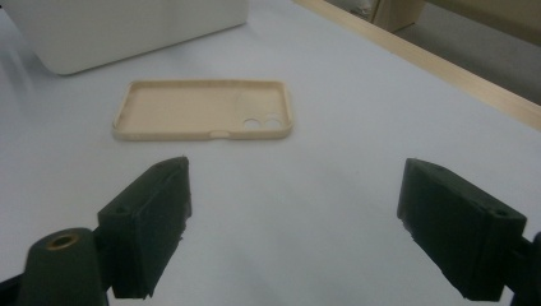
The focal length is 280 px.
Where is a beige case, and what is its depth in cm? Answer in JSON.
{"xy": [206, 107], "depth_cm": 28.8}
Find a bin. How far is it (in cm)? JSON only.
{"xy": [129, 28], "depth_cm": 31.1}
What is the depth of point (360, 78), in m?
0.341
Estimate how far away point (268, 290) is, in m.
0.180
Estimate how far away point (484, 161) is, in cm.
26.3
